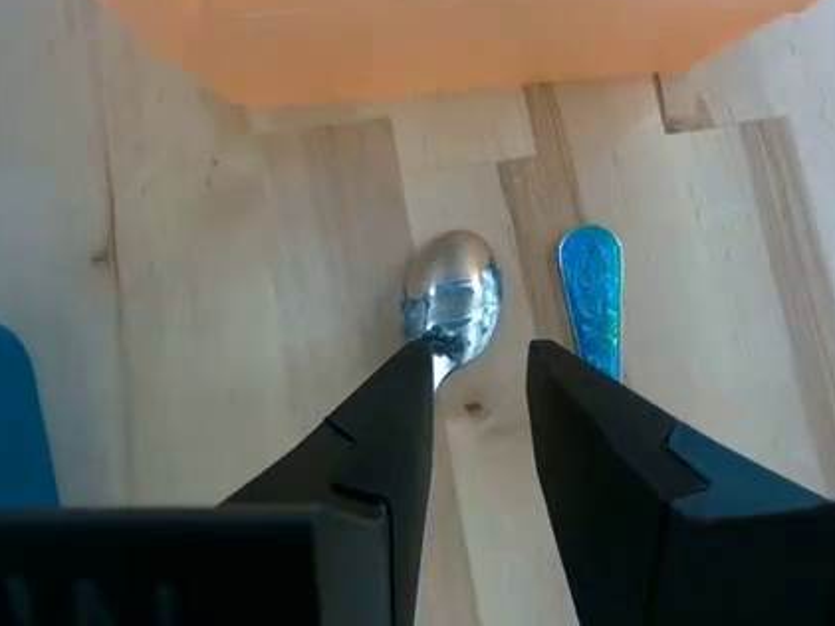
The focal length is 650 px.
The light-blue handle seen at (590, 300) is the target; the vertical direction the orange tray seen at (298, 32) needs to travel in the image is down.
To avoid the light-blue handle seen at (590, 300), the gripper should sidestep left.
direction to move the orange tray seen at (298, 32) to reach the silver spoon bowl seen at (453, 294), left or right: right
